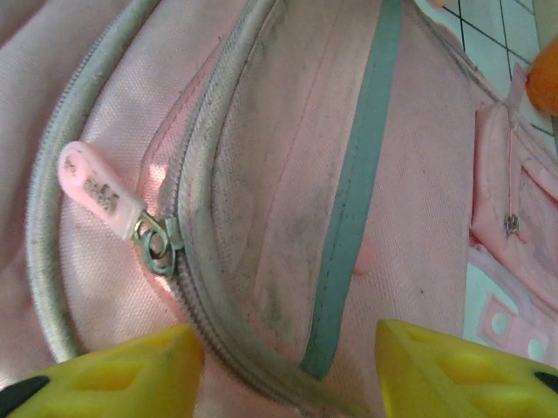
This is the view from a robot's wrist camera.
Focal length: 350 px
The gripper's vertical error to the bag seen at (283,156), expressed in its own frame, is 0.04 m up.
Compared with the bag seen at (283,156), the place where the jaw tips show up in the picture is lower.
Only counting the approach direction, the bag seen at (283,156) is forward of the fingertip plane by 0.05 m.
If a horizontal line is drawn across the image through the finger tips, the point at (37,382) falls below it.
